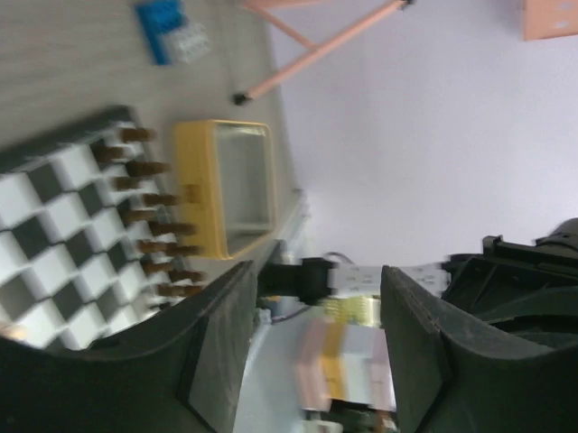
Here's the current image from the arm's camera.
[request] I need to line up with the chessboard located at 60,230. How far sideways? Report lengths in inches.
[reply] left: 8.3
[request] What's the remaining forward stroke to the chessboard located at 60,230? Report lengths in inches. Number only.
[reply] 4.5
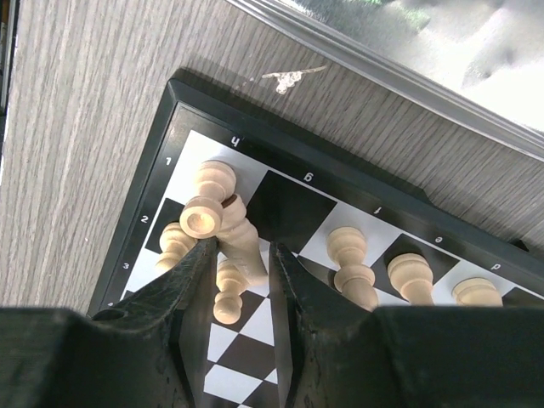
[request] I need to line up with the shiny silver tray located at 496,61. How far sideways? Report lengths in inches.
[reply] right: 3.6
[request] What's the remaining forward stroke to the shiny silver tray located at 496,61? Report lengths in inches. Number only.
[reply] 1.5
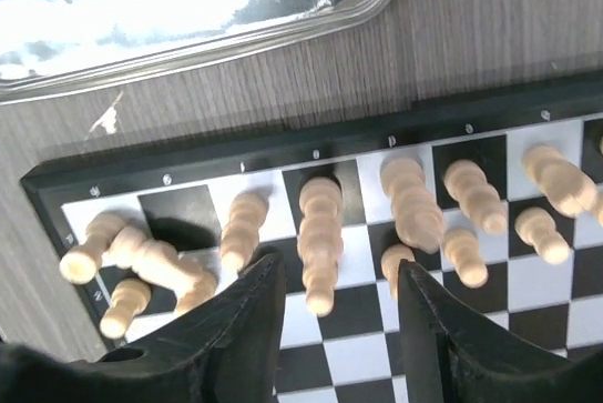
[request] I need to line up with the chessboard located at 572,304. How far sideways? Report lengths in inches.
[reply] right: 4.6
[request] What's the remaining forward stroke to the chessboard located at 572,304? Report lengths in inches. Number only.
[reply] 1.4
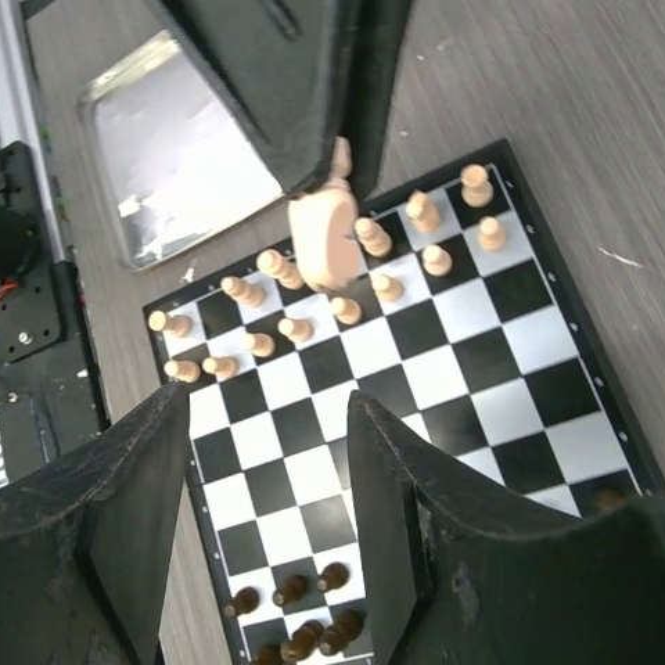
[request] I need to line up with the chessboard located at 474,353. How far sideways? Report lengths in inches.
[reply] right: 4.8
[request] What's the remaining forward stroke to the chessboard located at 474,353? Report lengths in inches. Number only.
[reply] 5.4
